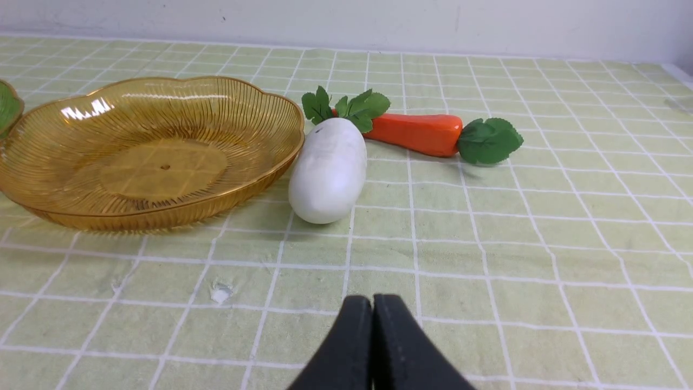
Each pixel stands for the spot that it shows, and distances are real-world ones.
How far is the spot at (203, 324) away from the spot at (491, 84)?
Answer:
roughly 482 millimetres
At what distance from the camera does the spot at (337, 113) appear?
Answer:
roughly 451 millimetres
Quick one: depth of the spot at (203, 324)?
Answer:
roughly 296 millimetres
Check which of the spot at (491, 84) and the spot at (181, 301) is farther from the camera.
Answer:
the spot at (491, 84)
Between the spot at (264, 305) and the spot at (164, 153), what's closest to the camera?
Answer:
the spot at (264, 305)
Tell me the distance from the viewpoint to the spot at (339, 200).
Answer:
roughly 353 millimetres
